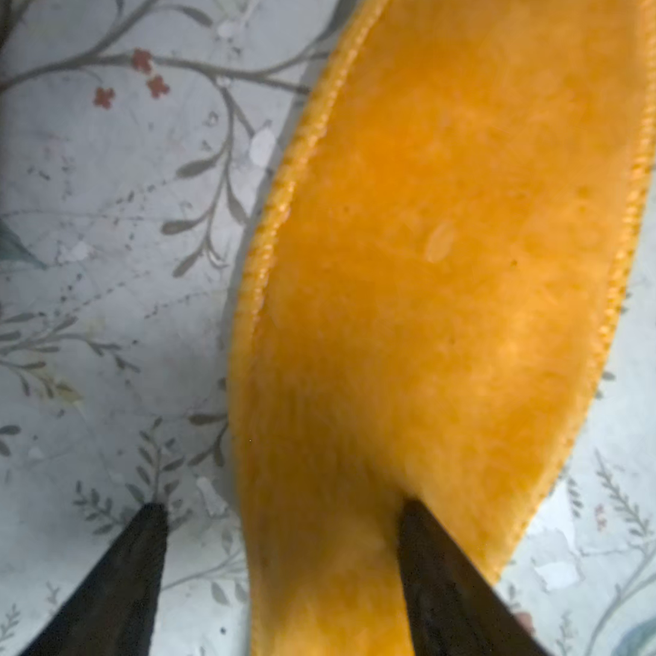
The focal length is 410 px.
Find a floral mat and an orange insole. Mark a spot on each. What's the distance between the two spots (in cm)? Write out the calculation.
Floral mat: at (107, 214), depth: about 8.2 cm
Orange insole: at (452, 245), depth: about 8.0 cm
Gap in the image plane: about 6.9 cm
Depth gap = 8.2 - 8.0 = 0.2 cm
Straight-line distance = sqrt(gap in the image plane^2 + depth gap^2) = sqrt(6.9^2 + 0.2^2) = 6.9 cm
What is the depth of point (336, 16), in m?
0.075
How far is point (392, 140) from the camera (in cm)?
7.5
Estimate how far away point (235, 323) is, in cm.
8.3
